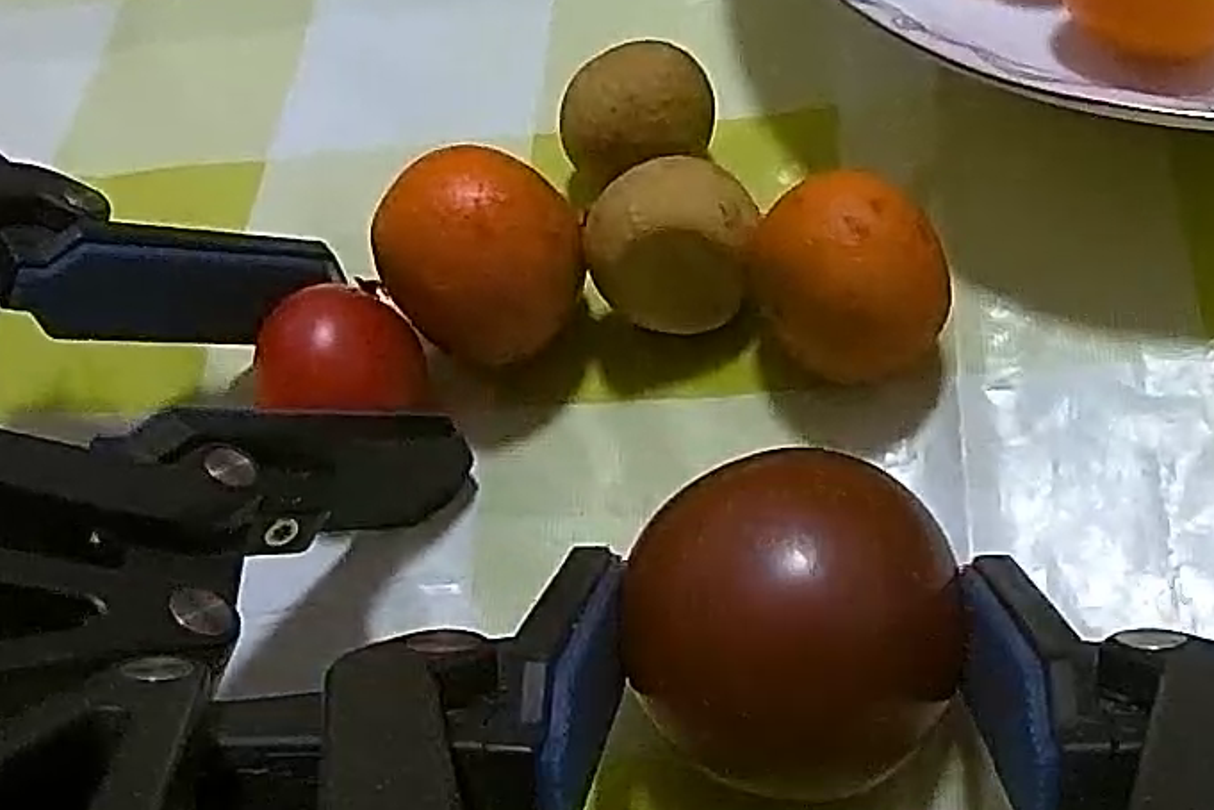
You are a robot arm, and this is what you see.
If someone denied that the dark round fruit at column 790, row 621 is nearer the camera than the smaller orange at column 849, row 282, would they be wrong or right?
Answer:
Wrong.
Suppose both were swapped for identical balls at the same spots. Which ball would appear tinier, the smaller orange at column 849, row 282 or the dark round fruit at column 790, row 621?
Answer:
The smaller orange.
